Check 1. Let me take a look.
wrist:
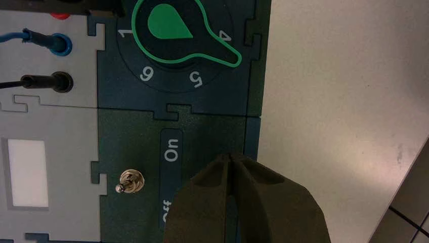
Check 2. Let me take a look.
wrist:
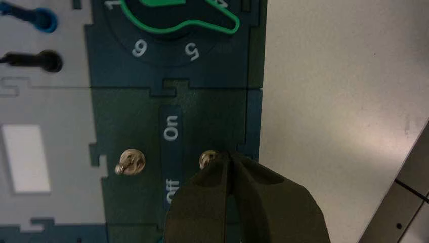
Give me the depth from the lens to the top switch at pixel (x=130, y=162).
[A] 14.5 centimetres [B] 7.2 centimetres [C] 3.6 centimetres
[A]
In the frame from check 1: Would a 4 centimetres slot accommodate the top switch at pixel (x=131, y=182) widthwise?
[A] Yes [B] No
[A]
